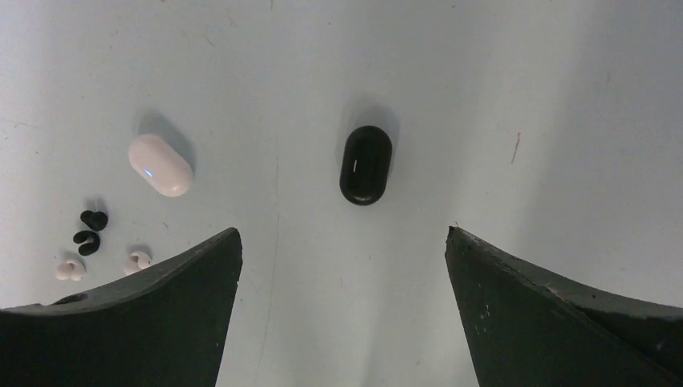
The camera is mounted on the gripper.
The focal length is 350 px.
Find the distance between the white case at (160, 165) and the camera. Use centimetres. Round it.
about 32 cm
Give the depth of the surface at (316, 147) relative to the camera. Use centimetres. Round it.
about 31 cm
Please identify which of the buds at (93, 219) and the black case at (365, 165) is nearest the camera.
the black case
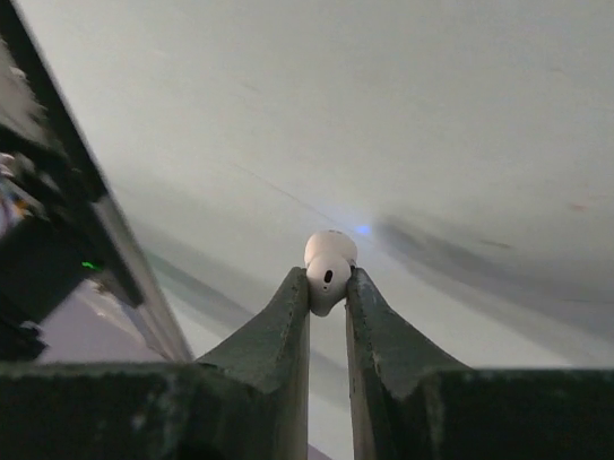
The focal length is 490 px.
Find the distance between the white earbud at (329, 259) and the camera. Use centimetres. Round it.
about 14 cm
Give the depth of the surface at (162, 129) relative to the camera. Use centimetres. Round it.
about 19 cm
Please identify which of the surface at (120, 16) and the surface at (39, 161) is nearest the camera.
the surface at (120, 16)
